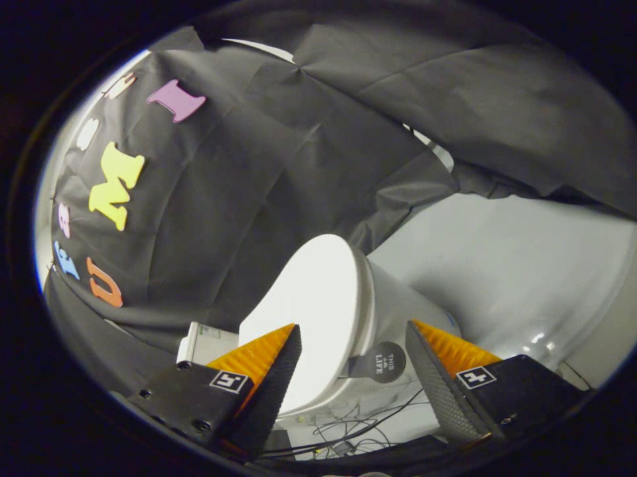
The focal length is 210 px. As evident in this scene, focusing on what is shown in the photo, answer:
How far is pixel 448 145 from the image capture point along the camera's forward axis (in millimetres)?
508

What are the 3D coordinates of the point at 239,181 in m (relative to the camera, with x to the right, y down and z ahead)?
(-0.351, -0.283, 0.859)

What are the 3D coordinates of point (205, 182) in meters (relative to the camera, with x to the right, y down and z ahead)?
(-0.505, -0.276, 0.809)

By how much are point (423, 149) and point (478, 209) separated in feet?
1.190

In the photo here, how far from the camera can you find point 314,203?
1002 millimetres

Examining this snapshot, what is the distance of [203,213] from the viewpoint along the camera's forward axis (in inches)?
33.82

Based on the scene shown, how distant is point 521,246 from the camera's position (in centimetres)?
37.0

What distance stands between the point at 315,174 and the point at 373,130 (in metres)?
0.339

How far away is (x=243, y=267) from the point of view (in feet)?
3.369

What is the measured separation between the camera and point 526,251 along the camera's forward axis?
34.9 centimetres

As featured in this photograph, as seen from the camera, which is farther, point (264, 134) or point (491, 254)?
point (264, 134)

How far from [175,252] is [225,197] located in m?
0.407

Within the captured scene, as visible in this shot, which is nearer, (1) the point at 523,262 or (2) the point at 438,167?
(1) the point at 523,262

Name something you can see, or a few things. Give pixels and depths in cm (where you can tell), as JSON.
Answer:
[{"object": "floor", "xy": [521, 265], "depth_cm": 34.8}, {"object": "bowl", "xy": [399, 309]}, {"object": "toilet lid", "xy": [315, 298]}]

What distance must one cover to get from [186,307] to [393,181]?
135.6 centimetres

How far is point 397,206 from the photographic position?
94.9 cm

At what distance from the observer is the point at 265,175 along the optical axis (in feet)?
2.906

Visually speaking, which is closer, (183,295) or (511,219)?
(511,219)
